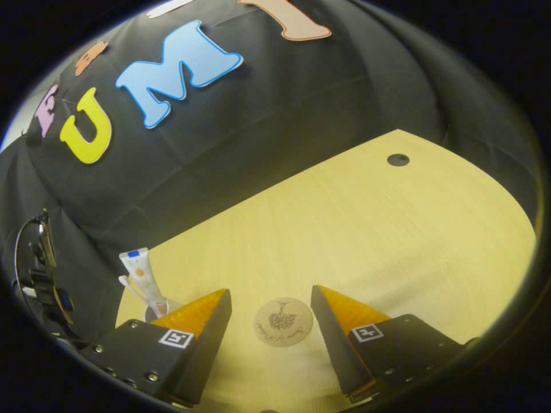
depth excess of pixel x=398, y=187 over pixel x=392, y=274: 4.6 inches.
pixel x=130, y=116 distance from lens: 15.2 inches.
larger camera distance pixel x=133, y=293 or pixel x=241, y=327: Pixel x=133, y=293.
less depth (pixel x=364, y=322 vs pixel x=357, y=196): Pixel x=364, y=322.
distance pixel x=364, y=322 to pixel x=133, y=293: 28.3 inches.
